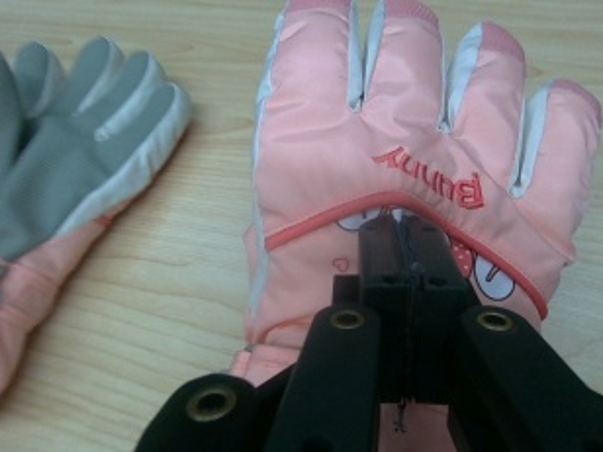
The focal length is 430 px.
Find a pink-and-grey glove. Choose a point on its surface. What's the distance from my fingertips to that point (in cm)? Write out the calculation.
Where the fingertips would meet: at (387, 259), depth: about 11.2 cm
Pink-and-grey glove: at (390, 134), depth: about 12.4 cm
Ahead = object depth - fingertip depth = 12.4 - 11.2 = 1.2 cm
Right of the fingertips: about 0.2 cm
Down from the fingertips: about -3.6 cm
Straight-line distance = sqrt(ahead^2 + right^2 + down^2) = sqrt(1.2^2 + 0.2^2 + (-3.6)^2) = 3.8 cm
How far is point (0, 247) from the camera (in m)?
0.181
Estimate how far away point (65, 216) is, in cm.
19.7
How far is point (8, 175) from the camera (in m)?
0.197
